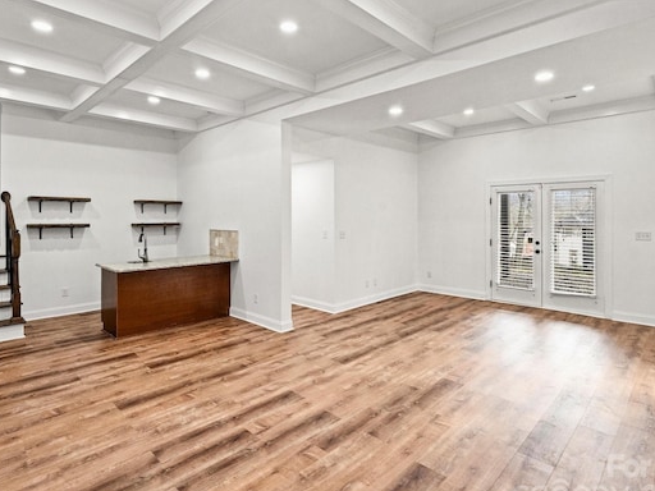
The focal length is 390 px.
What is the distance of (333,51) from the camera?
3.74 metres

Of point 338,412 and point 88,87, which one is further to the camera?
point 88,87

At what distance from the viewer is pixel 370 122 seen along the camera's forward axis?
5000 millimetres

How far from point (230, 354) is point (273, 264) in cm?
138

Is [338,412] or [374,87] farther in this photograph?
[374,87]

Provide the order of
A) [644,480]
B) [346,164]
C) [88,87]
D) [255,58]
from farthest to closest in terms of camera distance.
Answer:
[346,164] > [88,87] > [255,58] > [644,480]

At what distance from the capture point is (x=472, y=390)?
3.44 metres

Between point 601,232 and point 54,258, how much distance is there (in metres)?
8.15

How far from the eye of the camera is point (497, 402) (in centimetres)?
323

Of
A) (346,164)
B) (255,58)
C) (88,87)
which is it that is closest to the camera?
(255,58)

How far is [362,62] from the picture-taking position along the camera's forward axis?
12.8ft

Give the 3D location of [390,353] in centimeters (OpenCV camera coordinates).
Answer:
(70, 118, 437)

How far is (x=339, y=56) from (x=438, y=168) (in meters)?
4.19

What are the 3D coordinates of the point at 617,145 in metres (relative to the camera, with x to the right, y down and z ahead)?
(4.22, -1.47, 5.57)

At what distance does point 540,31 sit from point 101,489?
162 inches

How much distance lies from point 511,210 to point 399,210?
75.9 inches

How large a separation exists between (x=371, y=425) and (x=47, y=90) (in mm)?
5524

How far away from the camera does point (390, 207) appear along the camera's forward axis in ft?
23.6

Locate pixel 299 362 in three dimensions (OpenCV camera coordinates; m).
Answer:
(-0.28, 1.20, 4.12)

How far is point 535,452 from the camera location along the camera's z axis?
8.44ft

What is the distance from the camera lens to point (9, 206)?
5160 mm

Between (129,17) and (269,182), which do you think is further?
(269,182)

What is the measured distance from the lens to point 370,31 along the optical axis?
2959 mm
